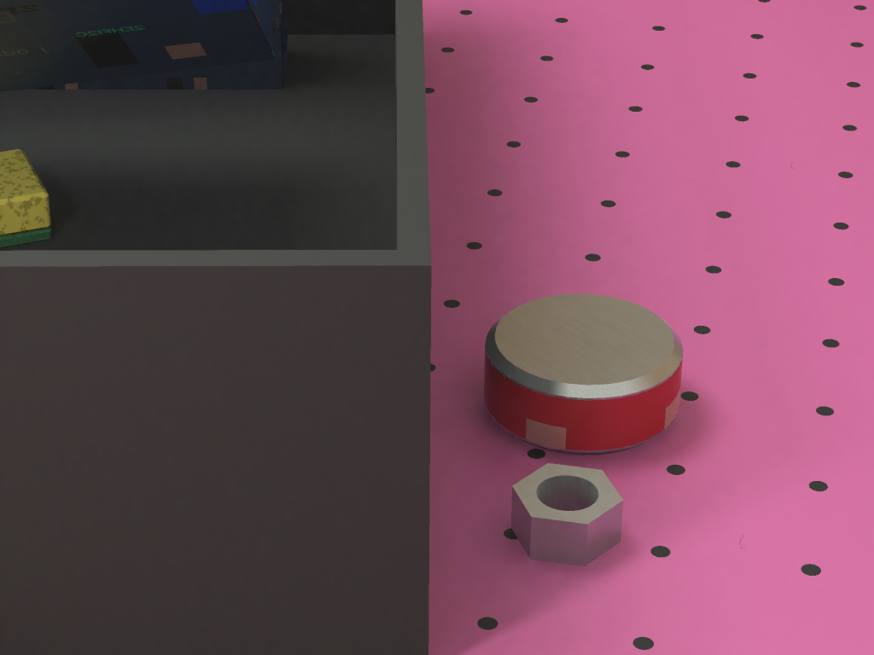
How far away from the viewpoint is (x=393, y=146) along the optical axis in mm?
1190

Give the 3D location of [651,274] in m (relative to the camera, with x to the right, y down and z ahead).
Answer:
(0.104, -0.026, 1.076)

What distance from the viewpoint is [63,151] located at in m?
1.181

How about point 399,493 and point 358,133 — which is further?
point 358,133

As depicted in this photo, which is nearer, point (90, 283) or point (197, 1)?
point (90, 283)

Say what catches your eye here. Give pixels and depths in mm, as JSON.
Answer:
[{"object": "can", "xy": [582, 373], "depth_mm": 929}]

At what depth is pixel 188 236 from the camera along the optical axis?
1.099 meters

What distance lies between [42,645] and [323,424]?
14.0 centimetres

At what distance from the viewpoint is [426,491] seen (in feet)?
2.541

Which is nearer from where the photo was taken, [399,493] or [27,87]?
[399,493]

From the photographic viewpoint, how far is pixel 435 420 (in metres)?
0.961

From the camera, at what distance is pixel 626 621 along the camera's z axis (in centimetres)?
84.2

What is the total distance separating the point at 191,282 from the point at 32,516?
111 millimetres

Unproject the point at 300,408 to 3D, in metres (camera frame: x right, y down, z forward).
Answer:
(-0.046, 0.027, 0.756)

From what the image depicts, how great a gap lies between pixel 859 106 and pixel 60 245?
1.499 feet

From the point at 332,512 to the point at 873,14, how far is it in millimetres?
707

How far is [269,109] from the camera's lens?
4.031ft

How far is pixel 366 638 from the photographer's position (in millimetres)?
807
